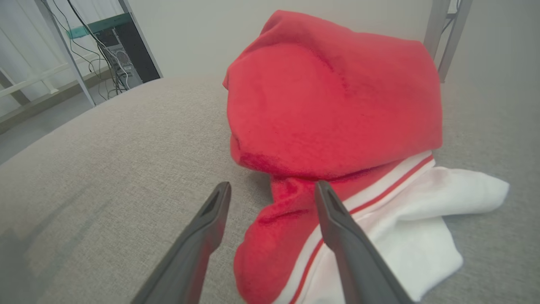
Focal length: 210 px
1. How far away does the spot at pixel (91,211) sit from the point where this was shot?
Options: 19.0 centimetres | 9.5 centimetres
19.0 centimetres
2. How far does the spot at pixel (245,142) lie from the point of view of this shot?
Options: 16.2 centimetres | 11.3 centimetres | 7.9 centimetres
11.3 centimetres
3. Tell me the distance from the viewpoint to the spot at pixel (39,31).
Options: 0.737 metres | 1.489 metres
1.489 metres
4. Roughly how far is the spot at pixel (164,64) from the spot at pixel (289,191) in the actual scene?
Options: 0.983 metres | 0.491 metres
0.983 metres
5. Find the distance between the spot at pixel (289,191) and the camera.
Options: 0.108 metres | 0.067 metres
0.108 metres
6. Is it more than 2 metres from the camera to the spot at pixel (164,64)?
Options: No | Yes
No
